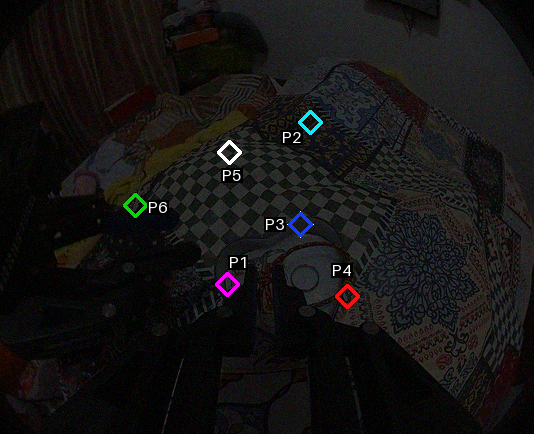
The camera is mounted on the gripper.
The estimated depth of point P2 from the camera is 0.313m.
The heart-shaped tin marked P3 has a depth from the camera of 0.164m.
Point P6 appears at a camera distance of 0.267m.
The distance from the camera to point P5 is 0.249m.
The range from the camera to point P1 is 0.151m.
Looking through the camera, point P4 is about 0.151m away.
